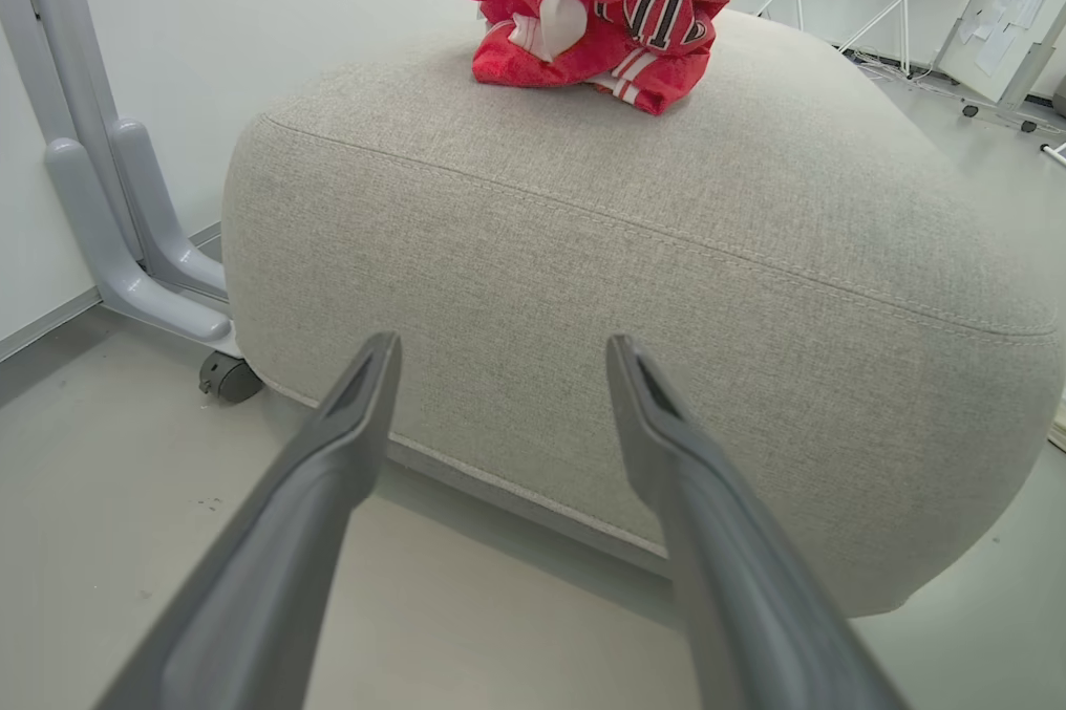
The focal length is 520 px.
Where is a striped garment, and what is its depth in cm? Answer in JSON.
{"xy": [598, 24], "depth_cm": 31.7}
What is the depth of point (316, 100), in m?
0.332
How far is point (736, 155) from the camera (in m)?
0.293
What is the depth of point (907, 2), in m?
2.252
